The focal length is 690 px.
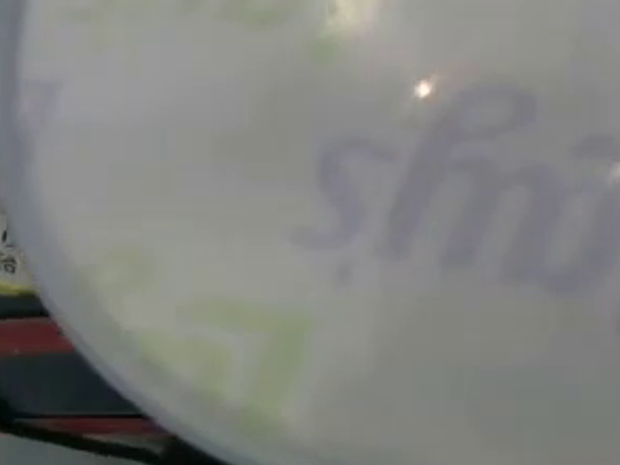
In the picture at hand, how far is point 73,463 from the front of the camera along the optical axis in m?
1.096

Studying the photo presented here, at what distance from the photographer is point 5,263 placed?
2.056 ft

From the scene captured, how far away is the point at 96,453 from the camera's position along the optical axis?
107.8cm

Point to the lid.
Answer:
(485,176)

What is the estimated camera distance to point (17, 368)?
42.94 inches

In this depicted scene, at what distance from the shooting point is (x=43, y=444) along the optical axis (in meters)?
1.115

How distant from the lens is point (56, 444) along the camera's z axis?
107.9 centimetres

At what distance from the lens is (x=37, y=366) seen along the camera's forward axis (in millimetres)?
1083
